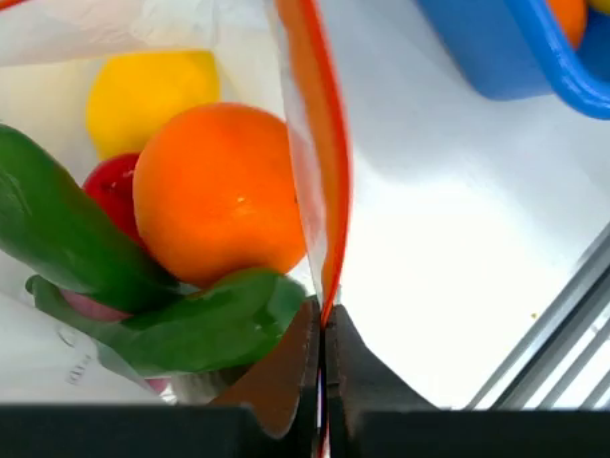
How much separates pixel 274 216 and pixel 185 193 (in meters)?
0.03

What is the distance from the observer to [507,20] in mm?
281

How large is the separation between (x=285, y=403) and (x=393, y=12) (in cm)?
34.2

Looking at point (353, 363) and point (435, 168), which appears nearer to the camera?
point (353, 363)

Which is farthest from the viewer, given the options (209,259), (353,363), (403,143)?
(403,143)

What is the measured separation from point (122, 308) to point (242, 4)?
221 mm

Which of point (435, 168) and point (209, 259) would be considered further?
point (435, 168)

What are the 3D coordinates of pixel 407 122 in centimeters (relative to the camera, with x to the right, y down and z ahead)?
(7.2, -7.4, 36.6)

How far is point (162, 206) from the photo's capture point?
0.20 meters

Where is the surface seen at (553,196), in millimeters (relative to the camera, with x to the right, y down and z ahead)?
(190, -25, 388)

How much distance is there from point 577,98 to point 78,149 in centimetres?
28.4

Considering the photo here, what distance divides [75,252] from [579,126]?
1.205 ft

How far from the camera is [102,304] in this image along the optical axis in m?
0.22

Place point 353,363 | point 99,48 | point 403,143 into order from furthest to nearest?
point 403,143
point 99,48
point 353,363

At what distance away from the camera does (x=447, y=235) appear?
0.37 m

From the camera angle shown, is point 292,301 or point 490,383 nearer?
point 292,301

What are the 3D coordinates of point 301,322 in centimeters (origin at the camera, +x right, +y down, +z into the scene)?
(-0.1, 2.3, 12.8)

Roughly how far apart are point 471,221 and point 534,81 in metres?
0.11

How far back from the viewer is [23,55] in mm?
321

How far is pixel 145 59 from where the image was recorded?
273 mm

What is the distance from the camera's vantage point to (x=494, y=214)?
1.242 feet

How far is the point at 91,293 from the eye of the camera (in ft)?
0.69

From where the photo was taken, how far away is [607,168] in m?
0.40
